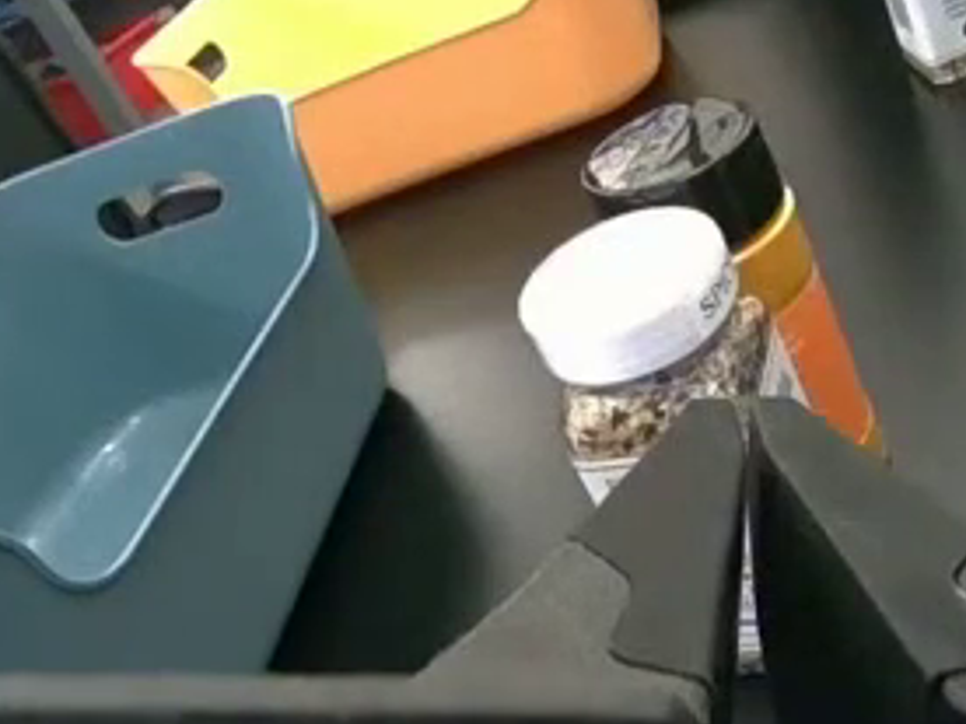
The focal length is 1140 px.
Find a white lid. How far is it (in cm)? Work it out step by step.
Position in the image: (635, 288)
Edges: (538, 342), (726, 248)
Size in pixels = sqrt((726 - 538)^2 + (342 - 248)^2) = 210 px
Actual size: about 4.2 cm
Distance = focal length * actual size / size in pixels = 1140 * 4.2 / 210 = 22.8 cm
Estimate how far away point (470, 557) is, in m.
0.348
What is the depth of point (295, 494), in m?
0.339
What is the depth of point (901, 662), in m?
0.061
